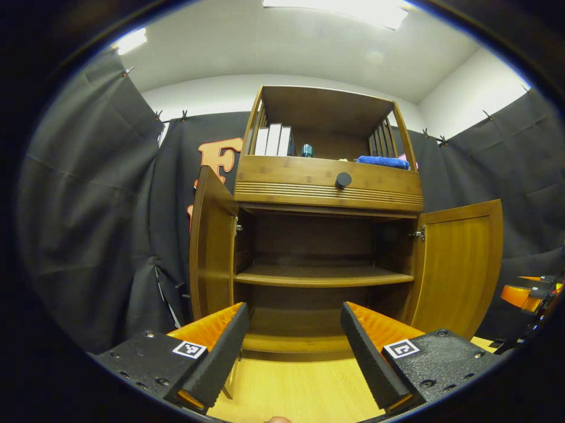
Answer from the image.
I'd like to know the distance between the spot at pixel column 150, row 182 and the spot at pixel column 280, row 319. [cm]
110.1 centimeters.
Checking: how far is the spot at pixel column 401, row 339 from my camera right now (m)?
0.064 meters.
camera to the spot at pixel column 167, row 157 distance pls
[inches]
39.3 inches.
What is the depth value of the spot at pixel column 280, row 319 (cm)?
71.9 centimeters.
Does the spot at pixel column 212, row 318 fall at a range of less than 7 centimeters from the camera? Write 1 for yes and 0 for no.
0
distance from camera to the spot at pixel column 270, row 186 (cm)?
50.1 centimeters.
